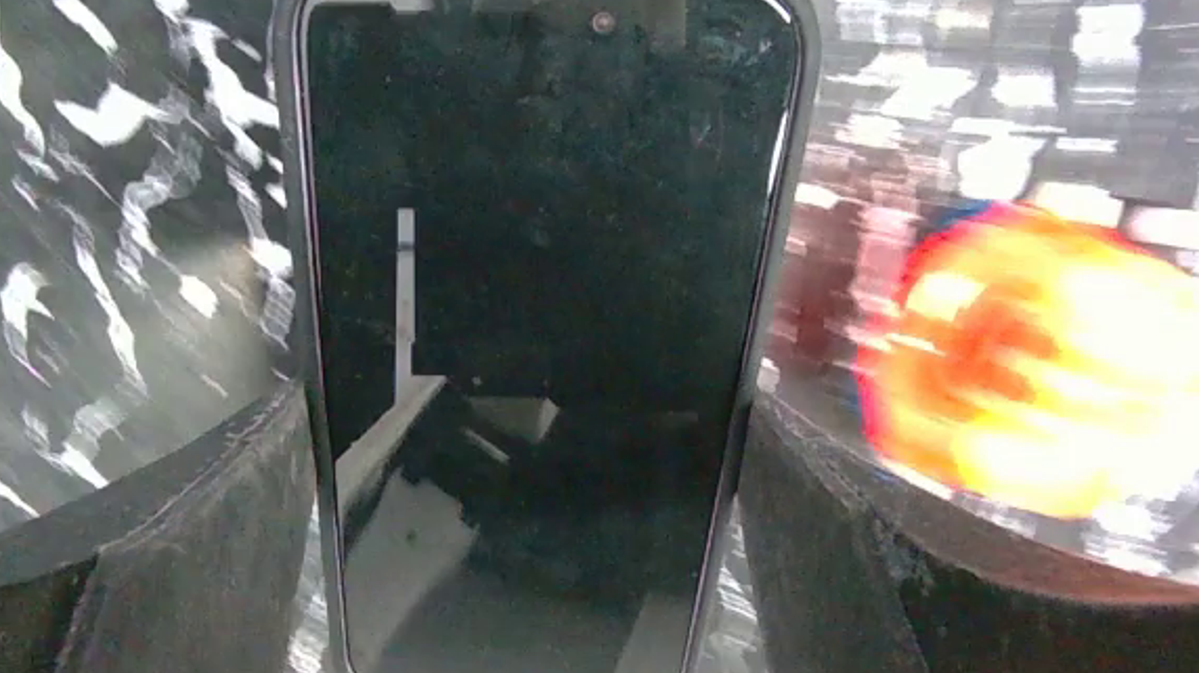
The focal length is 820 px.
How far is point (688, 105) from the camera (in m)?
0.111
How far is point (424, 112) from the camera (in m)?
0.110
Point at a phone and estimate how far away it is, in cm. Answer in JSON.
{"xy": [543, 133], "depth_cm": 11.2}
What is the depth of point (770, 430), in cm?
12.5
